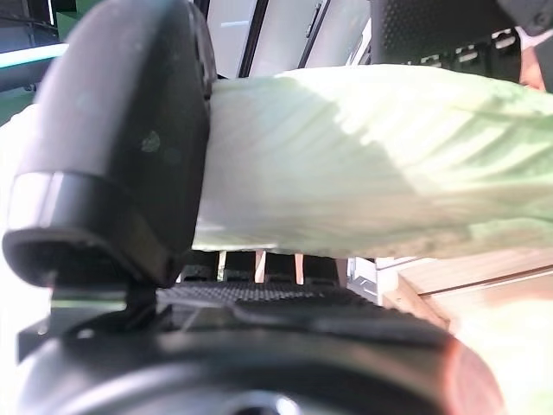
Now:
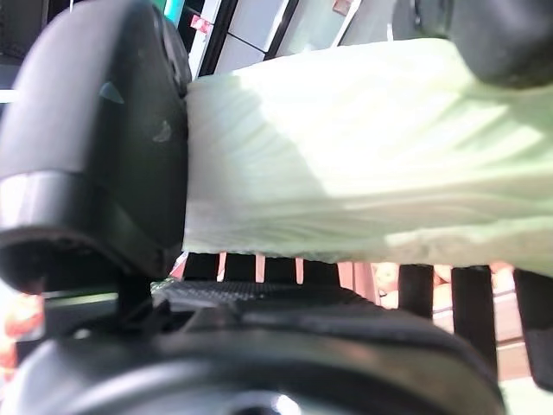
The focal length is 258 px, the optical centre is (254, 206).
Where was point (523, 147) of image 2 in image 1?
moved
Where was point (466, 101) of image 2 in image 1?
moved
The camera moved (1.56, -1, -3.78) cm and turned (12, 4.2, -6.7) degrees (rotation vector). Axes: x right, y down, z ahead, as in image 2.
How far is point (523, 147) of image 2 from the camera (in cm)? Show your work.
Same point in image 1: it moved, so can't triangulate
Estimated depth ≈ 7.3 cm
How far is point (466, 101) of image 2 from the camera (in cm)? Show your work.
Same point in image 1: it moved, so can't triangulate
Estimated depth ≈ 7.6 cm
